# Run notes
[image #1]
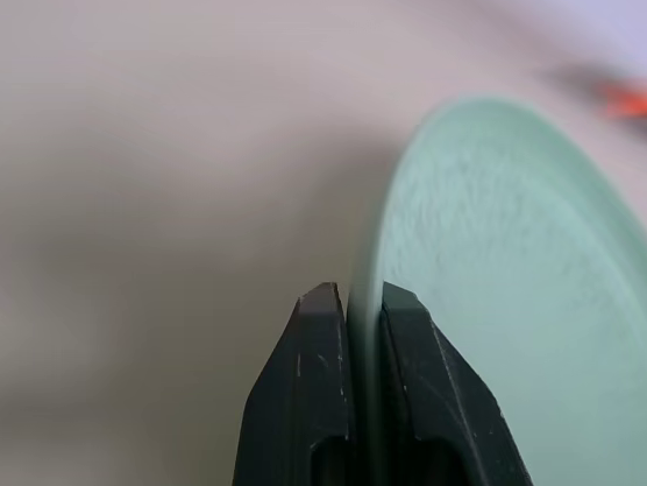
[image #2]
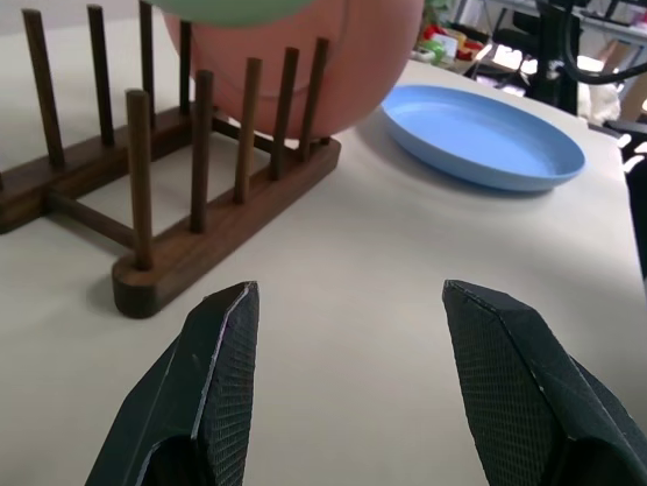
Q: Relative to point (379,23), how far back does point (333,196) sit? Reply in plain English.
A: Relative to the camera, point (333,196) is deeper than point (379,23) by 65 mm.
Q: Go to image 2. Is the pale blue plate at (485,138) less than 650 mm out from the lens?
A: yes
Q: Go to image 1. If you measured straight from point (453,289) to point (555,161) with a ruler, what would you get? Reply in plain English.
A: The direct distance between point (453,289) and point (555,161) works out to 86 mm.
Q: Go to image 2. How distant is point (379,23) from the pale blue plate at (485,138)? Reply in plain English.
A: Measured point to point, the pale blue plate at (485,138) and point (379,23) are 263 mm apart.
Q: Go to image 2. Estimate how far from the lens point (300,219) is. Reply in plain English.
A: In camera coordinates, point (300,219) has a depth of 299 mm.
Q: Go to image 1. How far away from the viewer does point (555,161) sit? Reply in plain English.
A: The estimated depth of point (555,161) from the camera is 188 mm.
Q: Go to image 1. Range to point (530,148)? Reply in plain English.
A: In camera coordinates, point (530,148) has a depth of 178 mm.
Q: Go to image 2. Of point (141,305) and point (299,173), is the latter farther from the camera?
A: yes
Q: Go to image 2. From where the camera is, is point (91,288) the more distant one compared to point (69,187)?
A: no
